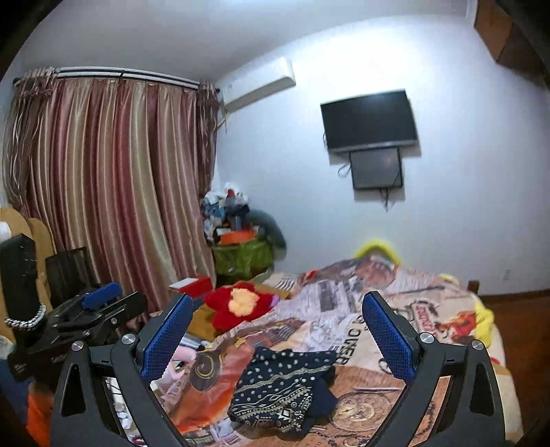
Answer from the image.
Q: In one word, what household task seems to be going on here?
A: Folding
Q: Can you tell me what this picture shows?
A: It shows a gripper with two blue-padded fingers in front of a bed with a patterned cover and a dark patterned cloth on it, in a room with striped curtains, an air conditioner and dark screens on a white wall.
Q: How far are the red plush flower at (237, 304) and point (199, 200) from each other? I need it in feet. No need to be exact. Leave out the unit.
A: 5
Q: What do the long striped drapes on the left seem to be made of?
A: They seem to be made of fabric.
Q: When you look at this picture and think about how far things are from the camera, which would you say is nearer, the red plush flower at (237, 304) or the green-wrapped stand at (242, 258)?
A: red plush flower
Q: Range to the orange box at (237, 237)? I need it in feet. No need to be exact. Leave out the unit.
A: 6
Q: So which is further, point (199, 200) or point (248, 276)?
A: point (199, 200)
